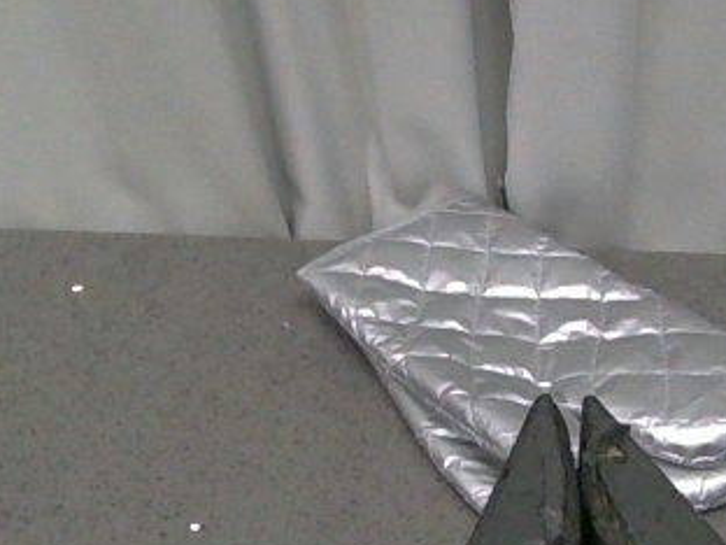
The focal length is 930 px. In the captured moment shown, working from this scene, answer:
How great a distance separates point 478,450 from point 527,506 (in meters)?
0.396

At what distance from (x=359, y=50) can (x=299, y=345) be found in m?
0.191

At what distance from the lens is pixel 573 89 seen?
22.45 inches

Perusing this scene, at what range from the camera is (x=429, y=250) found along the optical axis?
0.585 metres

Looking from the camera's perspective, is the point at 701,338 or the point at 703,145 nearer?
the point at 701,338

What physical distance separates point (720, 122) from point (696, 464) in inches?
10.14

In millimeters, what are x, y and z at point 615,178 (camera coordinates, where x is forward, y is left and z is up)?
(617, -172, 64)

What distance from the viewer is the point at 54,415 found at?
0.531 metres

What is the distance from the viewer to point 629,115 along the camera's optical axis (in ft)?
1.925

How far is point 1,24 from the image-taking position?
0.610 metres

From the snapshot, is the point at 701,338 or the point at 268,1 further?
the point at 268,1

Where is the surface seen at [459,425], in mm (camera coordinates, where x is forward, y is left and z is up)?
(460, -48, -75)

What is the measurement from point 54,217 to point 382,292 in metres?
0.276

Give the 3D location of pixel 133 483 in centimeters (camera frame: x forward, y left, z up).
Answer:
(48.6, 11.5, -10.6)

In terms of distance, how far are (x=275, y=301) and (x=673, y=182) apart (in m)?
0.282

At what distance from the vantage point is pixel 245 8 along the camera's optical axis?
1.949 ft

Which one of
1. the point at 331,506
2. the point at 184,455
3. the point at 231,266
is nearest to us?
the point at 331,506

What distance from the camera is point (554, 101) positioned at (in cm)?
57.5

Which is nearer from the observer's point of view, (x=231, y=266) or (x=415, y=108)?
(x=415, y=108)

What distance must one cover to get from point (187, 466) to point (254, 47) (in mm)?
272

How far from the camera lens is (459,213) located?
619mm

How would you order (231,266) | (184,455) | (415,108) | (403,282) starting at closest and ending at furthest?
1. (184,455)
2. (403,282)
3. (415,108)
4. (231,266)

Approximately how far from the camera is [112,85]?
0.625m
